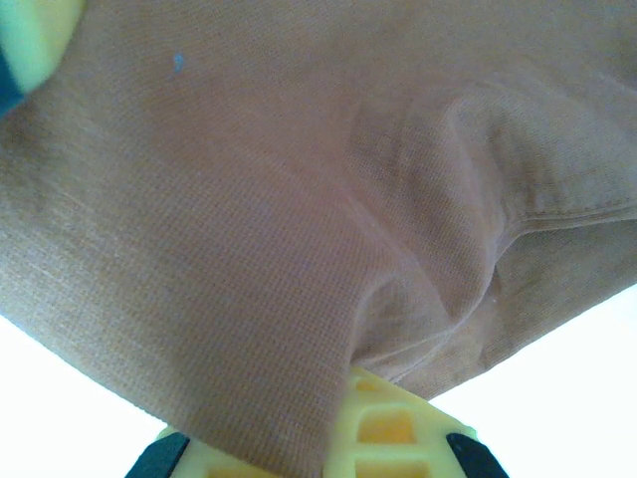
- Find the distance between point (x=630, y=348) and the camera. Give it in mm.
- About 164 millimetres from the camera.
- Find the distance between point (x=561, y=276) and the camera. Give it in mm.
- About 136 millimetres from the camera.
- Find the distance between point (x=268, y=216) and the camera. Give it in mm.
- About 77 millimetres from the camera.
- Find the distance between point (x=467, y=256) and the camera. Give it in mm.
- About 104 millimetres from the camera.
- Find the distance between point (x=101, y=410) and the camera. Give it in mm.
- About 195 millimetres from the camera.
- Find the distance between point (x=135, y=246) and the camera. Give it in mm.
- About 70 millimetres from the camera.
